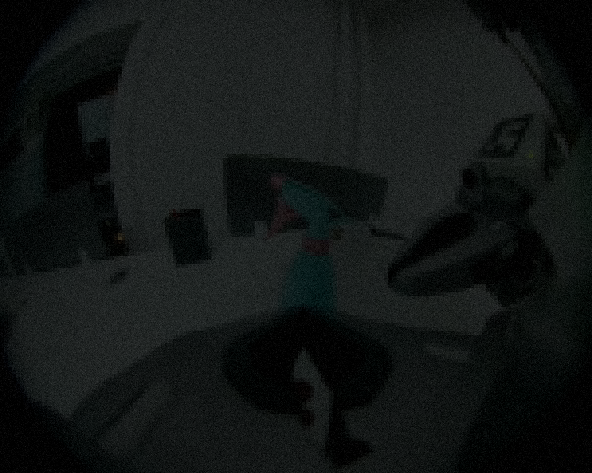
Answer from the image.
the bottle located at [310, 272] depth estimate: 5 inches
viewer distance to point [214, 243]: 15 inches
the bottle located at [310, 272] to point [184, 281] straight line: 11 inches
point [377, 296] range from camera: 10 inches
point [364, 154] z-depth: 30 inches
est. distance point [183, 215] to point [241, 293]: 10 inches
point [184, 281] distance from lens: 9 inches
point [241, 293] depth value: 9 inches
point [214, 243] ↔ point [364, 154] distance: 37 inches
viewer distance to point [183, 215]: 12 inches
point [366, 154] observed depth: 30 inches
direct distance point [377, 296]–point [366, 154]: 34 inches
